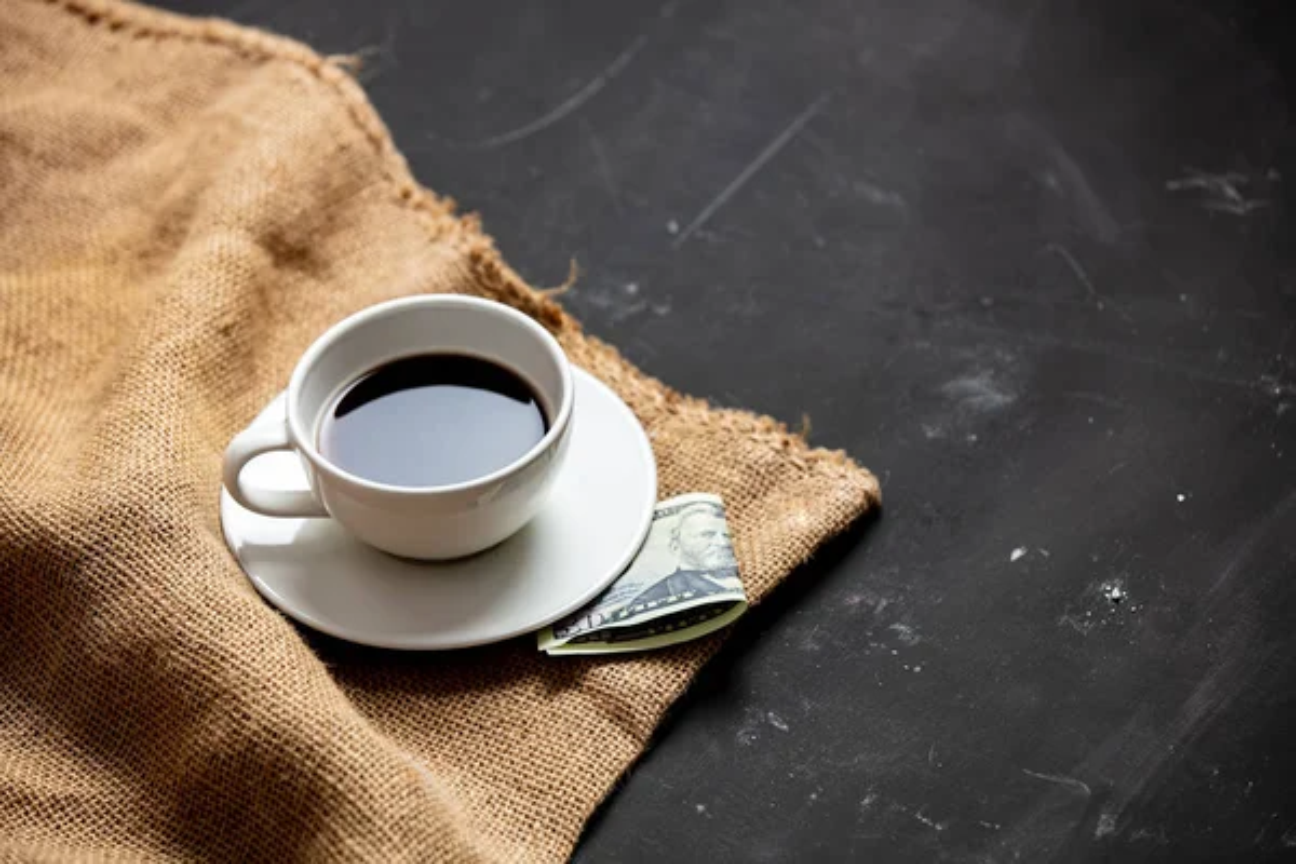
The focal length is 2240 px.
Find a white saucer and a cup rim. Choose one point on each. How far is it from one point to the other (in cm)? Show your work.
White saucer: at (476, 582), depth ≈ 76.0 cm
Cup rim: at (402, 305), depth ≈ 77.6 cm
Difference across the image ≈ 9.8 cm
Depth difference = 77.6 - 76.0 = 1.6 cm
Straight-line distance = sqrt(difference across the image^2 + depth difference^2) = sqrt(9.8^2 + 1.6^2) = 9.9 cm
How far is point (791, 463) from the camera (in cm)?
81.7
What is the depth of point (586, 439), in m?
0.802
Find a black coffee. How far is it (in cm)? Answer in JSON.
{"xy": [433, 422], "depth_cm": 76.9}
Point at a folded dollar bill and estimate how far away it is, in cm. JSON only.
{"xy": [662, 586], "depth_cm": 76.3}
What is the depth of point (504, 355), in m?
0.783
